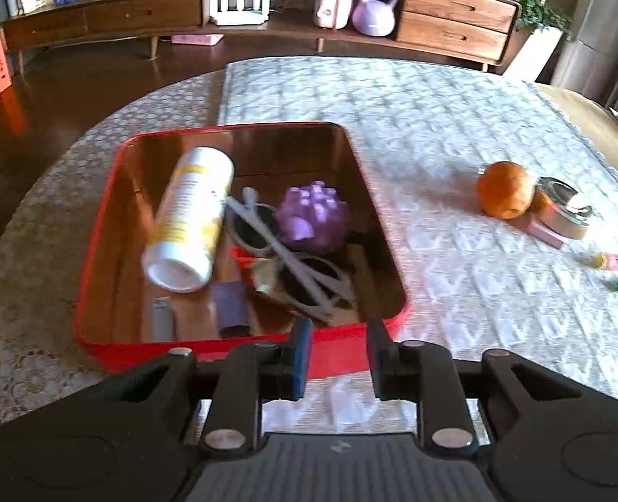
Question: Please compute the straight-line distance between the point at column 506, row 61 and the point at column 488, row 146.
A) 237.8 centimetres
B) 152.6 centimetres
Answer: B

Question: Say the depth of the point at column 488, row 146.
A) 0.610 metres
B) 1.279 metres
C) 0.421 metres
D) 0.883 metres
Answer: C

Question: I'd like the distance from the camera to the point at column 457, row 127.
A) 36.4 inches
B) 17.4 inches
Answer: B

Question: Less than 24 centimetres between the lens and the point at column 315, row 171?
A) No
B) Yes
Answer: A

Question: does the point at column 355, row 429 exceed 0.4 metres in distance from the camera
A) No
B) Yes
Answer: A

